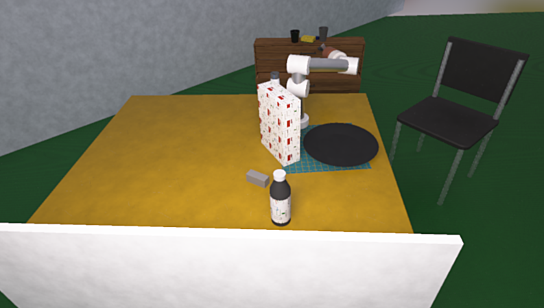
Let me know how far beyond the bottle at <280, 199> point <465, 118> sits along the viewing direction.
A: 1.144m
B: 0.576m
A

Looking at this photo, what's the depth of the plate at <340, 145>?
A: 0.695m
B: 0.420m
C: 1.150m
C

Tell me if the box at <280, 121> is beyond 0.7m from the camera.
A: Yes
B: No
A

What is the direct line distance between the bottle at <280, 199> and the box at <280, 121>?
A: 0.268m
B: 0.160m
A

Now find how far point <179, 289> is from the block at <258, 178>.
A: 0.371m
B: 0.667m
A

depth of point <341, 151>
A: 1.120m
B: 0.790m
A

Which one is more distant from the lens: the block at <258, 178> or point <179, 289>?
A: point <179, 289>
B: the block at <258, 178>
B

